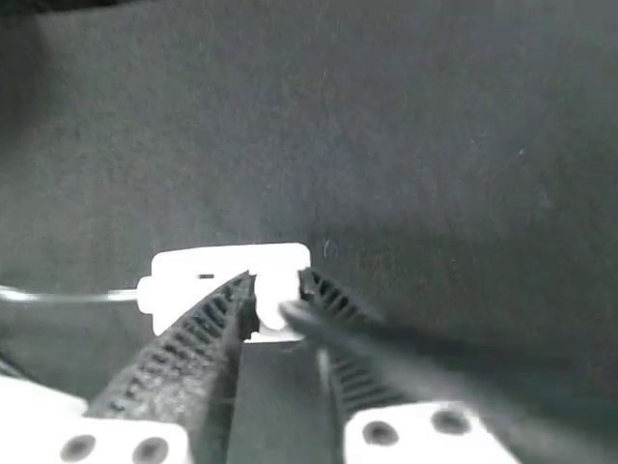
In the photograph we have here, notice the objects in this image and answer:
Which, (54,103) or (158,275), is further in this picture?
(54,103)

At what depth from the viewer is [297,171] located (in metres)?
0.211

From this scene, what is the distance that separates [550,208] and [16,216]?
9.94 inches

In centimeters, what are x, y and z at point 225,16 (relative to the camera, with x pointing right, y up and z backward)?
(-4.4, 11.7, -24.6)

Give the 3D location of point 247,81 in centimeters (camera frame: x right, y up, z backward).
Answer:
(-2.9, 7.6, -23.1)

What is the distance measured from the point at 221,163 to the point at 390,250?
0.303 feet

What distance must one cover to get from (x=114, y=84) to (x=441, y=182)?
180 mm

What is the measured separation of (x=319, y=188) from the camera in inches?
8.14

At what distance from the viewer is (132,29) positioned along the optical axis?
250 millimetres

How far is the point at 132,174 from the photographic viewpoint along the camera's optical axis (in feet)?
0.724

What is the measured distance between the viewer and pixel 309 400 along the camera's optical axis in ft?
0.578

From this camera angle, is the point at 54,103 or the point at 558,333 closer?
the point at 558,333

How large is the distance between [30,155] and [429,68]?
0.211 m

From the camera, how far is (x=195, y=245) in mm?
204

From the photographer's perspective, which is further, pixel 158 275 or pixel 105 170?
pixel 105 170

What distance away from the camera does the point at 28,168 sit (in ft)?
0.750

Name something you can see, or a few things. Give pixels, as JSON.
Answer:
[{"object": "small white block", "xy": [192, 280]}]

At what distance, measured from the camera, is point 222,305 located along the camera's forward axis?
0.118 metres
